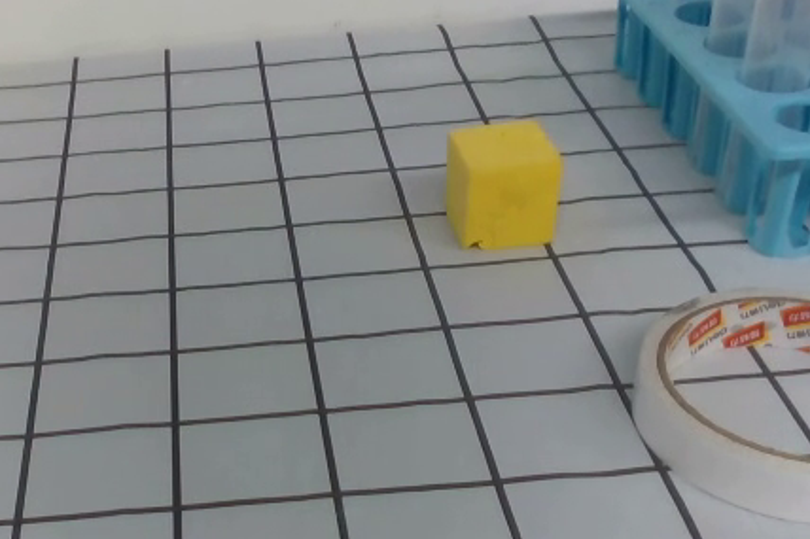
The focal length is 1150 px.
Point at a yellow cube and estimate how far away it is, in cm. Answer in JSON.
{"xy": [506, 165], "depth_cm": 43.7}
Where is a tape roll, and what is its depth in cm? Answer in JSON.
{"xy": [750, 475], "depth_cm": 33.4}
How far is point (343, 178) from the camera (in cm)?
51.4
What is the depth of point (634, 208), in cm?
47.8
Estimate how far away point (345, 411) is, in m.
0.386
